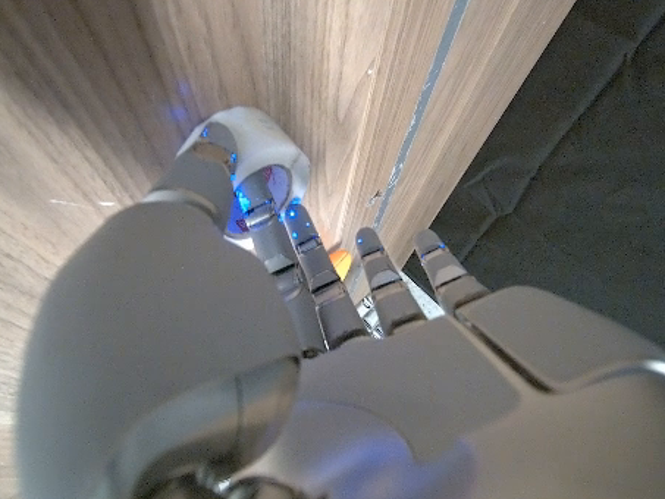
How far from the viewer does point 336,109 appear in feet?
0.662

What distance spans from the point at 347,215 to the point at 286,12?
7.97 inches

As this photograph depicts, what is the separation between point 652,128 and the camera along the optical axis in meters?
0.411

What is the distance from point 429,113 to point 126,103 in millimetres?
254

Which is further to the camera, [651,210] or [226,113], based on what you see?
[651,210]

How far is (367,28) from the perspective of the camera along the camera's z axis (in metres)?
0.175

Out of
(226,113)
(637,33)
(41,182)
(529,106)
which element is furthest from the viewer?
(529,106)

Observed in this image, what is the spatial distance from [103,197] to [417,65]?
21.0 centimetres

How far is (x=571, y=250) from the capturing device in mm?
573

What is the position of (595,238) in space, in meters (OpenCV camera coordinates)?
(0.397, -0.015, 0.534)

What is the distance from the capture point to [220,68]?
5.09 inches

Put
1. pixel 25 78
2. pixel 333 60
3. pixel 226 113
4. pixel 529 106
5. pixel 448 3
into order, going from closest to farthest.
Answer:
pixel 25 78 → pixel 226 113 → pixel 333 60 → pixel 448 3 → pixel 529 106

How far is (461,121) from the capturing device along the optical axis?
1.223ft

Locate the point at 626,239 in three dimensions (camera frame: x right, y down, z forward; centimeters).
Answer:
(41.5, -1.2, 50.3)

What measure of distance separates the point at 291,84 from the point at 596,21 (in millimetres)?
418

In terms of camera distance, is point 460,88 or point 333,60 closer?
point 333,60

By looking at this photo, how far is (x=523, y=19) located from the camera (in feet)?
0.990

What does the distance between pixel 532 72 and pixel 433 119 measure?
0.253m

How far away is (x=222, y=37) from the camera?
0.122 metres

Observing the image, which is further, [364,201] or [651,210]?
[651,210]

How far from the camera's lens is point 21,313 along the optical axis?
13.7 cm

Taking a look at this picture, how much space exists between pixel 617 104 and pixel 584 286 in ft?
0.963

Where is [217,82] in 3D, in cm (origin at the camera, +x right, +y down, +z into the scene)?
(-4.8, -6.4, 13.3)
